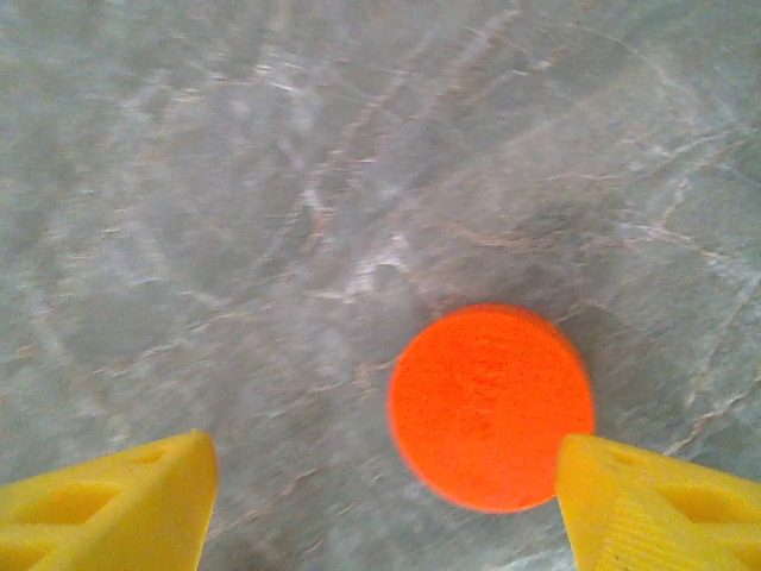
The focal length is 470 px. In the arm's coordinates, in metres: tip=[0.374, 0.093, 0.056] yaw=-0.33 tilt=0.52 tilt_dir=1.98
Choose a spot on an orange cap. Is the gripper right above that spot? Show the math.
Orange cap: pixel (490, 386)
Going straight down, the gripper lands at: (427, 409)
Offset right in the picture ≈ 0.016 m
Offset up in the picture ≈ 0.008 m
Picture right, in the arm's axes = (cos(yaw), sin(yaw)) = (cos(-0.33), sin(-0.33)) = (0.946, -0.324)
Picture up, in the arm's axes = (-sin(yaw), cos(yaw)) = (0.324, 0.946)
Move = offset right * picture right + offset up * picture up = 0.016 * (0.946, -0.324) + 0.008 * (0.324, 0.946) = (0.018, 0.002) m
Goal = tip + move = (0.374, 0.093) + (0.018, 0.002) = (0.392, 0.095) m
Distance to move = sqrt(0.018^2 + 0.002^2) = 0.018 m
Lined up (within 0.02 m)? 0.018 < 0.02, so yes
